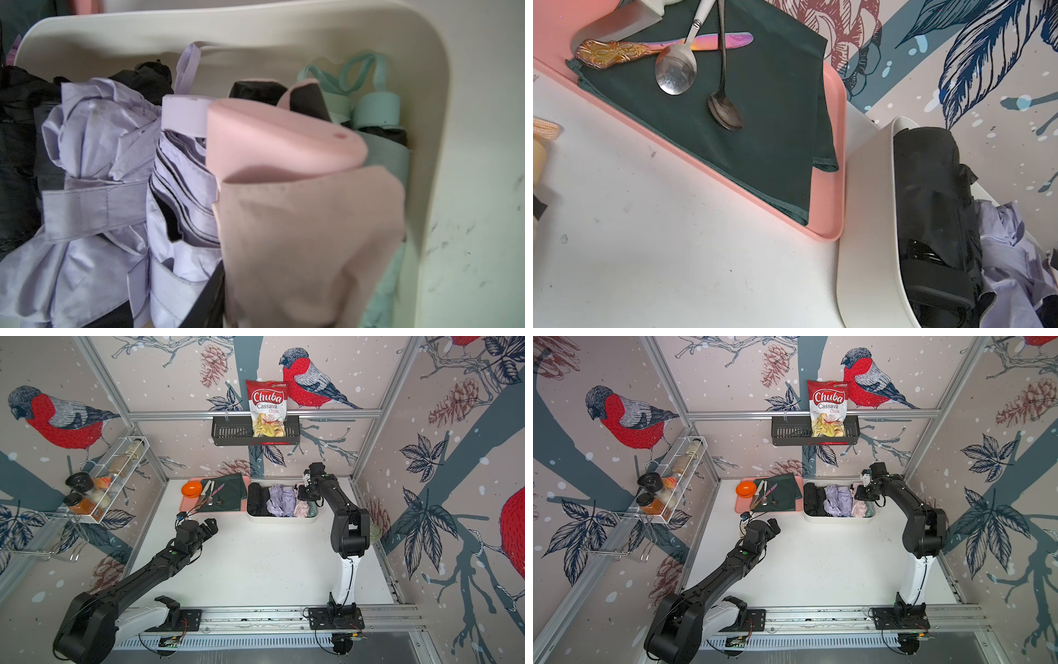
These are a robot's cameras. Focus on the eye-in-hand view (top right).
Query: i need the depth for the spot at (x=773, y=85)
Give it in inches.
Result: 14.9
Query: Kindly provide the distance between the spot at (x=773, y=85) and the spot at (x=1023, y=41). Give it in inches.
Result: 14.3
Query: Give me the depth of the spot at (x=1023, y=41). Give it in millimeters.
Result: 522
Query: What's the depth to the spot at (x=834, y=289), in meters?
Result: 0.320
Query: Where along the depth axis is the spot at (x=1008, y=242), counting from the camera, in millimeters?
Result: 363
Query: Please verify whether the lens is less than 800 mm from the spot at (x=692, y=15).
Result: yes
